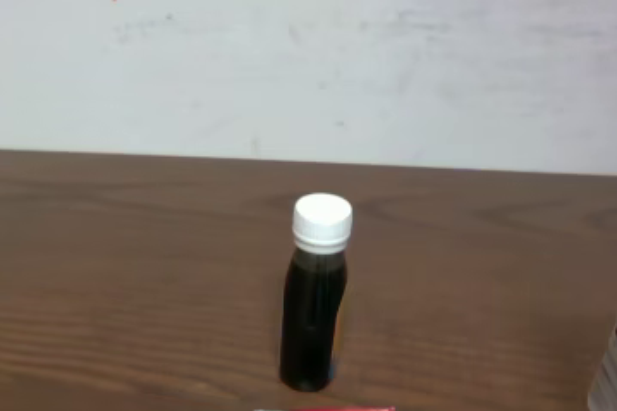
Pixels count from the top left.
required jaw opening for the white cap (millimeters)	29
the white cap depth (from camera) (millimeters)	281
